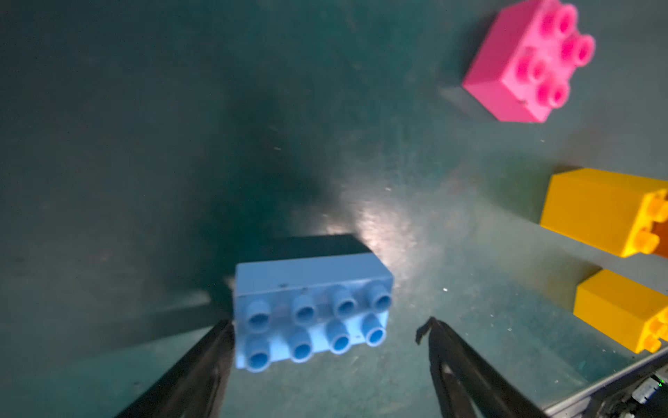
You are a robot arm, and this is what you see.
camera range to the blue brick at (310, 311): 8.6 cm
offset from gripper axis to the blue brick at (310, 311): Left: 0.8 cm, then up: 1.7 cm
